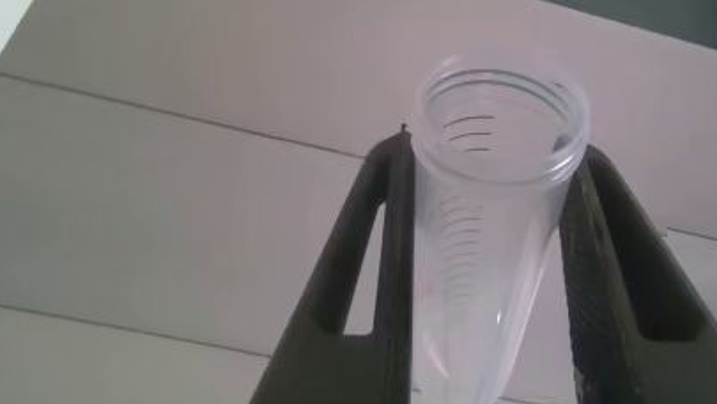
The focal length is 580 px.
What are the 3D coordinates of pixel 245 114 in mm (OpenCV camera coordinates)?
(-214, -170, 1144)

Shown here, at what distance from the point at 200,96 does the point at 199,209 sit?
0.742ft

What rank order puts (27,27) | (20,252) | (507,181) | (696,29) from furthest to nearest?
(696,29), (27,27), (20,252), (507,181)

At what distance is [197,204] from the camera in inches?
42.59

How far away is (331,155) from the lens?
1141 millimetres

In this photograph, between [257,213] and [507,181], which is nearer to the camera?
[507,181]

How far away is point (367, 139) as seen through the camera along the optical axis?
45.02 inches

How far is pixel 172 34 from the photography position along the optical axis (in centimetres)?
114.4

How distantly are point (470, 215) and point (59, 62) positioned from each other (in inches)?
47.12

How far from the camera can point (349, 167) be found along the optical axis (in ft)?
3.71

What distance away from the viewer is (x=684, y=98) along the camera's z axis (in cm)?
116.4

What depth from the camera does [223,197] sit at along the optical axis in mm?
1091

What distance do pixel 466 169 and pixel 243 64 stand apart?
3.606ft

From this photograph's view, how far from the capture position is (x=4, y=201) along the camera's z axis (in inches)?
41.46

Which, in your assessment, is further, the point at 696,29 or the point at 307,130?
the point at 696,29

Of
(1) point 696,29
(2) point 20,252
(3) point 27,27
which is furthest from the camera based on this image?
(1) point 696,29

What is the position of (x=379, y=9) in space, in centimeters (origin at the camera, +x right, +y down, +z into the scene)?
(4.4, -38.5, 114.3)

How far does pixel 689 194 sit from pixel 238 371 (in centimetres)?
98.2

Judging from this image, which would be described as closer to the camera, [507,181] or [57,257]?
[507,181]

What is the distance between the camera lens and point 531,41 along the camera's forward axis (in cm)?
114.8

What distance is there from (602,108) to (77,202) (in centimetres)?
102.5

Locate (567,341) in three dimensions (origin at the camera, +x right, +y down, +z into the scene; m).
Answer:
(0.418, 0.279, 1.114)

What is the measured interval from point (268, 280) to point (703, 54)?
1.02 m
